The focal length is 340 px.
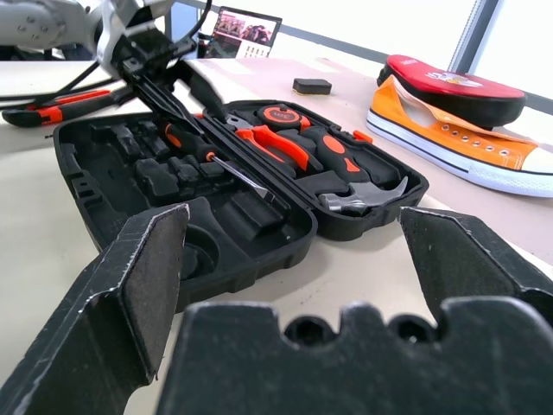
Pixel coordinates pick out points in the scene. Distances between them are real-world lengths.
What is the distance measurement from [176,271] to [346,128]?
18.56 inches

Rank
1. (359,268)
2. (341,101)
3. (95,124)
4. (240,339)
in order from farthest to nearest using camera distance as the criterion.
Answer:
1. (341,101)
2. (95,124)
3. (359,268)
4. (240,339)

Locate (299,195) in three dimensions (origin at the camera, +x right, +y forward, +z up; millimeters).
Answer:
(22, 283, 8)

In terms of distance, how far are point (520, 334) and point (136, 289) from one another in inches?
2.44

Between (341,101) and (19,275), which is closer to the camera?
(19,275)

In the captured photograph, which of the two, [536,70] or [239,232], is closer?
[239,232]

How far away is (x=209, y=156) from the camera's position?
1.030 ft

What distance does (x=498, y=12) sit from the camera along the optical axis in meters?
0.694

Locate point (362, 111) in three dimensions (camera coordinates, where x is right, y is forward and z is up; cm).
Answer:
(15.6, 59.1, 16.3)

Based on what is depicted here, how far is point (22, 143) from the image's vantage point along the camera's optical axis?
33.0 centimetres

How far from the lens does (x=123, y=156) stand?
314mm

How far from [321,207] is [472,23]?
717mm

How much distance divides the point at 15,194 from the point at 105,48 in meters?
0.153

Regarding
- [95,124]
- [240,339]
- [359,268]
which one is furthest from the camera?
[95,124]

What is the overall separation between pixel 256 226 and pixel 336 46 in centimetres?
81.4

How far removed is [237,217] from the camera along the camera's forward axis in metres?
0.265

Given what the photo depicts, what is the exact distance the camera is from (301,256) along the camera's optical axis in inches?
9.55

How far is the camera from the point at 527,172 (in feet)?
1.249

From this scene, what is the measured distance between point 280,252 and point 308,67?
73.5 centimetres

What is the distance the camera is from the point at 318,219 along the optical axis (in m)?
0.271

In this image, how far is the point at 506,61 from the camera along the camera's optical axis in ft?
2.291

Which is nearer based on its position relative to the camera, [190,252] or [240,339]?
[240,339]

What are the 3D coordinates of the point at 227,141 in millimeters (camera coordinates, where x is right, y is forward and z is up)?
(-44, 334, 63)
